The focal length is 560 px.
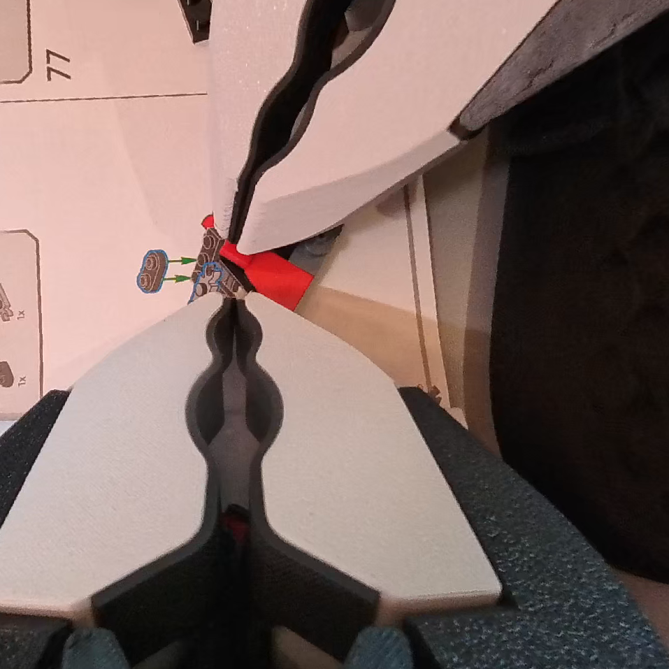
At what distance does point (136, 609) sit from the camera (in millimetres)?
64

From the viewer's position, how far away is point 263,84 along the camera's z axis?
113mm

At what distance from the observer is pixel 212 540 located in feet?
0.234

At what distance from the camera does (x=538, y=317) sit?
15.1 centimetres

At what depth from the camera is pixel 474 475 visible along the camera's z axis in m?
0.084

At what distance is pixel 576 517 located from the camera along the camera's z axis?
15.0 centimetres

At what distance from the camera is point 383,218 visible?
159 mm

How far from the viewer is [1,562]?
0.062 m
